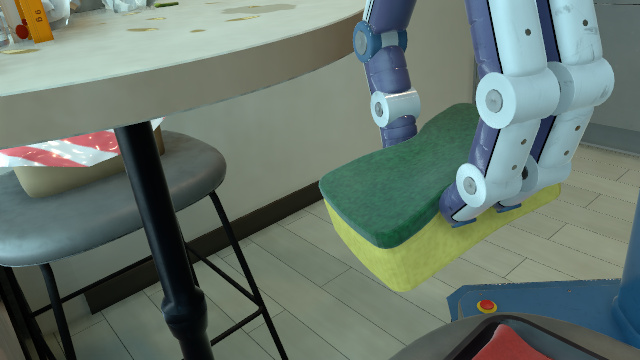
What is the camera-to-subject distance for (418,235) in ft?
0.62

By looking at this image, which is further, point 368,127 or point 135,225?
point 368,127

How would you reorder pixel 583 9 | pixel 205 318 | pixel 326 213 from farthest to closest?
pixel 326 213, pixel 205 318, pixel 583 9

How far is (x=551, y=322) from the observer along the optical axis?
1.821ft

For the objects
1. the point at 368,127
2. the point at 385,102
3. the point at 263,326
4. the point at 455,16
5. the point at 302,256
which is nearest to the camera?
the point at 385,102

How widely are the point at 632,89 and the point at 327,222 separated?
62.31 inches

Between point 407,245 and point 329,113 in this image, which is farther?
point 329,113

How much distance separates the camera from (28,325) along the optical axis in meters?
1.26

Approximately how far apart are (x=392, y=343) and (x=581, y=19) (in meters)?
1.44

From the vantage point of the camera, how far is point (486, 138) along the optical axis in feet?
0.51

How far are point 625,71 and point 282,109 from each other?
64.45 inches

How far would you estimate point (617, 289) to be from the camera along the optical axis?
120.5cm

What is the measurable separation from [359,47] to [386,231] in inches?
4.03

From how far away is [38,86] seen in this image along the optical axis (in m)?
0.26

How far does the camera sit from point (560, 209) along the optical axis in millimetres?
2053

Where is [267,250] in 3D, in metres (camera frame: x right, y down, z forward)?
(-0.218, 0.293, 1.993)

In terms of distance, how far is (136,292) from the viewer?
1824 millimetres

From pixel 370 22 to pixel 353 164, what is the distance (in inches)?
2.64

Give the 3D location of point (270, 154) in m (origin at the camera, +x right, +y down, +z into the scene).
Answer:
(-0.214, -0.110, 2.073)

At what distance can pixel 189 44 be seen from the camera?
0.33m

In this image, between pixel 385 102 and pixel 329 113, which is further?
pixel 329 113

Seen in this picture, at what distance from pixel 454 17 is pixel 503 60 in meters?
2.73

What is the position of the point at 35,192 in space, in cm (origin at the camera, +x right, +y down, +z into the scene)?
(-58.3, 2.6, 98.2)
